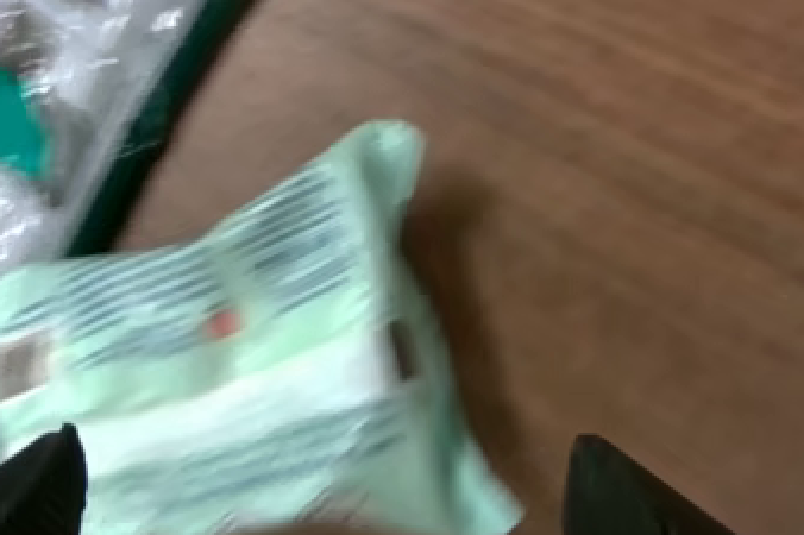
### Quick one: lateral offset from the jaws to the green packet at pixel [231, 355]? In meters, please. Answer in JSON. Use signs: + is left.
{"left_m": 0.017}

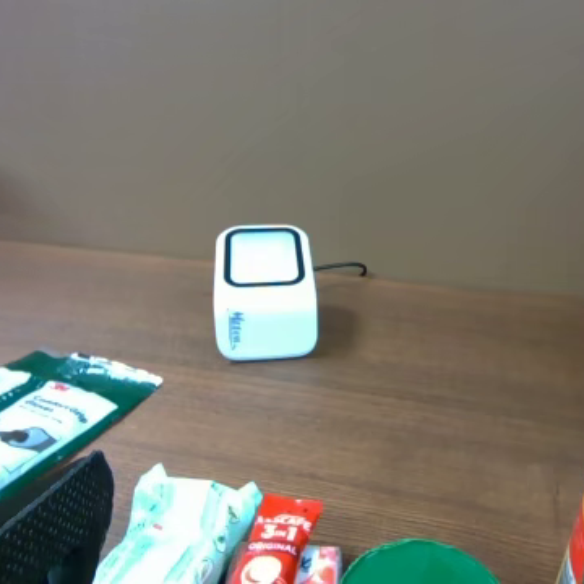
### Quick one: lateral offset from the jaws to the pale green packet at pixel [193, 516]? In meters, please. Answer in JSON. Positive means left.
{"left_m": 0.089}

